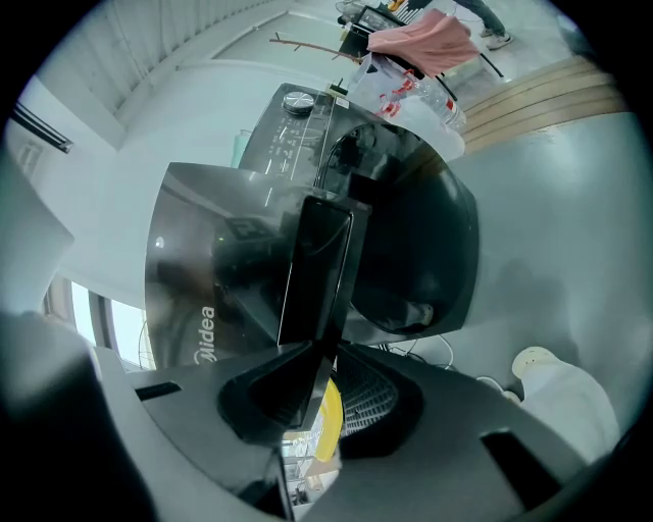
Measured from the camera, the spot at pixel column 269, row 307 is 0.101 m away.
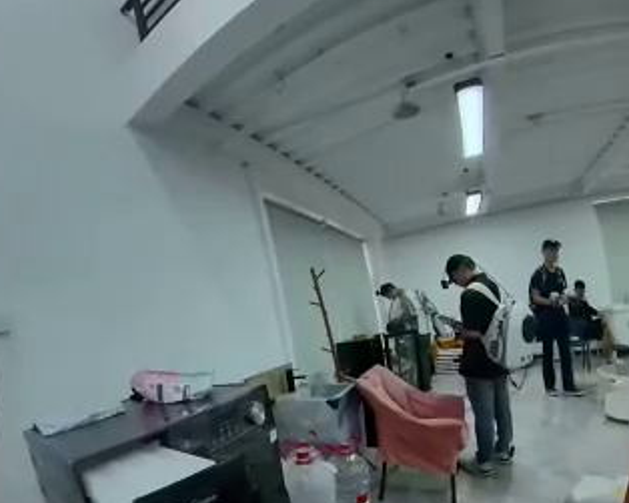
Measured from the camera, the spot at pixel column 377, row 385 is 2.080 m away.
